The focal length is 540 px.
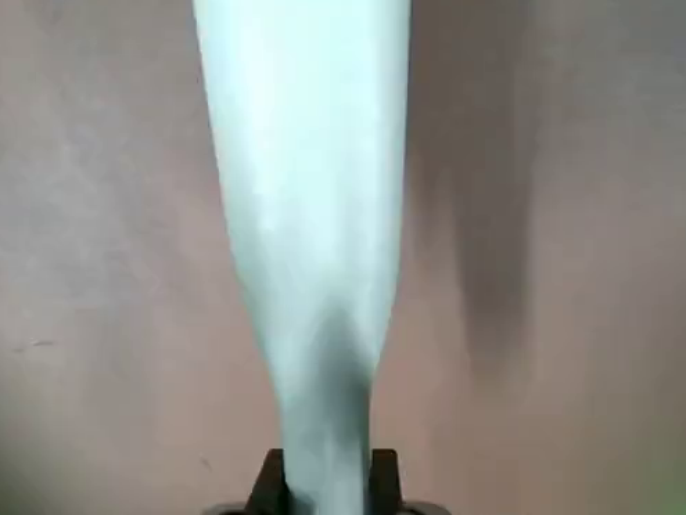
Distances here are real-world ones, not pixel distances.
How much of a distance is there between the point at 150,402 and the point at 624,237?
0.772 ft

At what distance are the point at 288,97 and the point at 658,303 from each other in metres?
0.215

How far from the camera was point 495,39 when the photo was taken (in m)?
0.185

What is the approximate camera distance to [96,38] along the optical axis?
0.606 ft

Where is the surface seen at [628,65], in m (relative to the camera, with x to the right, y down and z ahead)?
(0.101, -0.068, 0.188)

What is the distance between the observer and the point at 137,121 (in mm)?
199

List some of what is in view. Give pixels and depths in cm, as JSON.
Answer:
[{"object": "table", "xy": [640, 255], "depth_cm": 22.7}]

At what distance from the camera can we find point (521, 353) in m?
0.255

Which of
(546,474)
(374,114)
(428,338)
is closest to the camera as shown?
(374,114)

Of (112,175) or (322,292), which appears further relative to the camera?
(112,175)

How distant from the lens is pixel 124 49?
187 millimetres

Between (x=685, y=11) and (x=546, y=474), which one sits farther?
(x=546, y=474)

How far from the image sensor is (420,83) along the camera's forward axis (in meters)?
0.192

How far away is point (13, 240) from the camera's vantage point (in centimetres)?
22.3

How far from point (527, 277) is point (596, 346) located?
0.188 ft

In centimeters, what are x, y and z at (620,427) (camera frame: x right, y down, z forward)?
(15.1, 9.3, 28.1)

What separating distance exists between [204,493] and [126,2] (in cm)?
25.4

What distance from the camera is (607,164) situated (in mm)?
207
